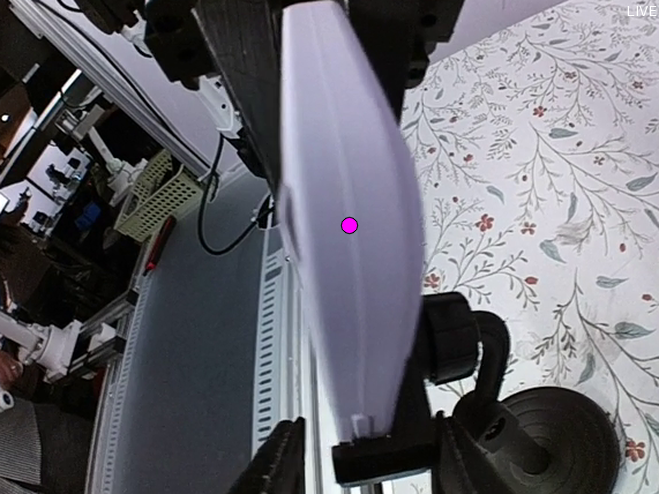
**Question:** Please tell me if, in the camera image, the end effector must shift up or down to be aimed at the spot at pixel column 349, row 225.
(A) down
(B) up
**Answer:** (B) up

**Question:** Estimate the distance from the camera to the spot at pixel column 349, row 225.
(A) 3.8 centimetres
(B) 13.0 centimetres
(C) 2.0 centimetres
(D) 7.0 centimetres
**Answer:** (A) 3.8 centimetres

